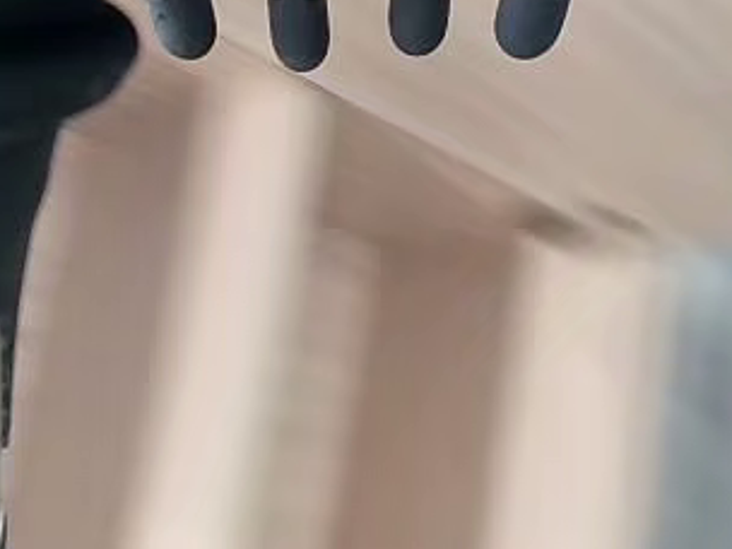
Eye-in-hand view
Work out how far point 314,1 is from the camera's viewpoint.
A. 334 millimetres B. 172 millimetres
B

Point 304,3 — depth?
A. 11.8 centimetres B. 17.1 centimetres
B

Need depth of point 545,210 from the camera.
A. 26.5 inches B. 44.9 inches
A

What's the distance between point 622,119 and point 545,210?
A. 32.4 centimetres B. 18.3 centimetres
B

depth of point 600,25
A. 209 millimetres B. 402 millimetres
B

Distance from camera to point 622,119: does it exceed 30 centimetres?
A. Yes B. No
A

